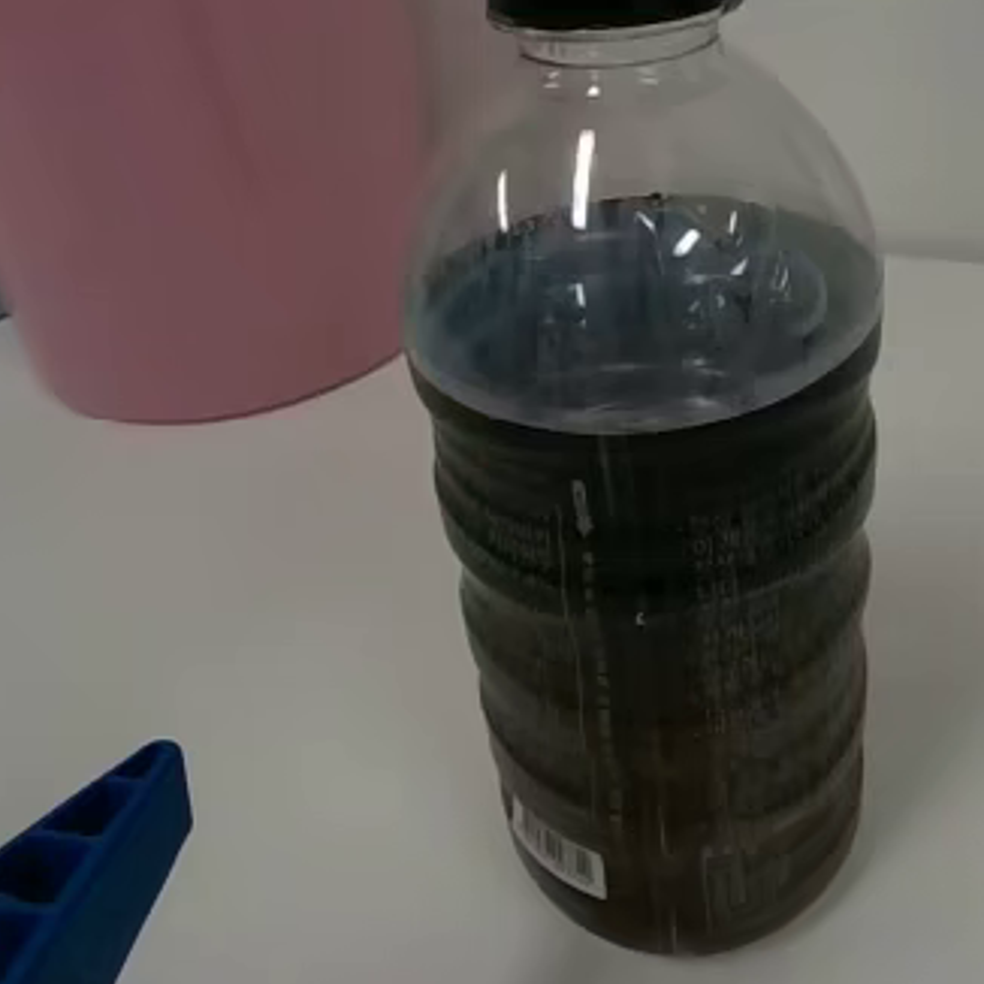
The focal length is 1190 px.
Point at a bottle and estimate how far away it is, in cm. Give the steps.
Pixel: (647, 342)
Opposite edges: (415, 372), (867, 372)
Size in pixels = 867 - 415 = 452 px
Physical size ≈ 6.1 cm
Depth = focal length × physical size / size in pixels = 1190 × 6.1 / 452 = 16.1 cm
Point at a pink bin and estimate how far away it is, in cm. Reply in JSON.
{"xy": [152, 1], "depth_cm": 30.5}
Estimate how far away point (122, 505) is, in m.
0.341
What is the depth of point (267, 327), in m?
0.363
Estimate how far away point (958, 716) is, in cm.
25.2
